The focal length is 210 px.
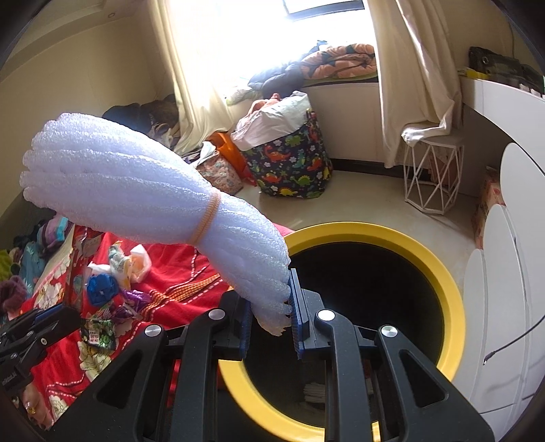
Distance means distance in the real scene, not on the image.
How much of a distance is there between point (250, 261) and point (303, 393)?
36.3cm

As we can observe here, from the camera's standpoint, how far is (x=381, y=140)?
3.673 ft

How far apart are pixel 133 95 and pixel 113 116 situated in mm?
900

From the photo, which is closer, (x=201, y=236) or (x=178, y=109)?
(x=201, y=236)

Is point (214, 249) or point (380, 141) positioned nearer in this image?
point (214, 249)

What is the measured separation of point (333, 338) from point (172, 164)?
0.282 ft

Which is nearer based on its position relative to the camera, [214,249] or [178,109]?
[214,249]

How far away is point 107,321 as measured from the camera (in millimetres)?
227

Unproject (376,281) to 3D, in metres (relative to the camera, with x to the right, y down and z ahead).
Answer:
(0.154, 0.084, 0.268)

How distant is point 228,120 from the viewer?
159.4cm

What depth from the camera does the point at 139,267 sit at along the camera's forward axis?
1.016 ft

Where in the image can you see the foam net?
(143, 190)

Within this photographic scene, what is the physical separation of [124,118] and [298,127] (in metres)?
1.45

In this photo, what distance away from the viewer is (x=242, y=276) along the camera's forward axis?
0.265ft

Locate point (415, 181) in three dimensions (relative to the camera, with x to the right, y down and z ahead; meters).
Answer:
(0.824, -0.238, 0.975)

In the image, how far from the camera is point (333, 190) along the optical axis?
1.30 metres

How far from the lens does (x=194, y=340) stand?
0.06 m

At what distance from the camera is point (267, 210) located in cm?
132.0
